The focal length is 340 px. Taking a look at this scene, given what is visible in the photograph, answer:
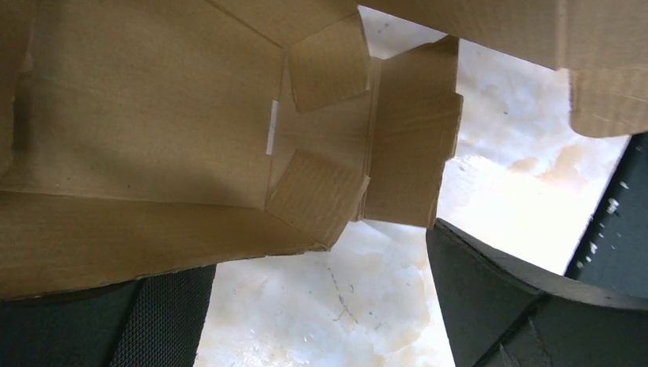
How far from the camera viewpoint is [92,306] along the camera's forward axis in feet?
0.220

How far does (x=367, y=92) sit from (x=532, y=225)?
0.364ft

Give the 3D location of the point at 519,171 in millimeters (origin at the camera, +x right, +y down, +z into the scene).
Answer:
(103, -6, 178)

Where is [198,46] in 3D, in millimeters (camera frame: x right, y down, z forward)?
(-50, -55, 136)

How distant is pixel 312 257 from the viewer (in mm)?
184

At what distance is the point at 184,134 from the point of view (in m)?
0.135

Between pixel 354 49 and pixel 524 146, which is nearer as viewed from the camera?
pixel 354 49

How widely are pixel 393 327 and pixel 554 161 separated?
0.121 meters

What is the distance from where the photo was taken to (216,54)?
0.142 m

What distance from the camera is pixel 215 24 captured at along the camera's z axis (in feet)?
0.463

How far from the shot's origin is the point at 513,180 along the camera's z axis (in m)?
0.178

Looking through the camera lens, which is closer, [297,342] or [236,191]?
[236,191]

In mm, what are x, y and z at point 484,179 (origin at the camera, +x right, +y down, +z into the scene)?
(85, -2, 179)

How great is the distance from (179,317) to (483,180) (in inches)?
6.08

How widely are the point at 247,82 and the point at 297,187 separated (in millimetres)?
54

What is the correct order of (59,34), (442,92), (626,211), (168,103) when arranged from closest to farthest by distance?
(59,34) < (168,103) < (442,92) < (626,211)

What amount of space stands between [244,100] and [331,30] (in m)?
0.052

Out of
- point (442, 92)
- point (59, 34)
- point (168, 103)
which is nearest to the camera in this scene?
point (59, 34)

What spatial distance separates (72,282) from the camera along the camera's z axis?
7.3 cm

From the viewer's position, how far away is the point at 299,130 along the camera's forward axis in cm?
17.4

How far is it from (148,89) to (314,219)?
0.084 metres

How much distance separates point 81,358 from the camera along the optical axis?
0.213ft
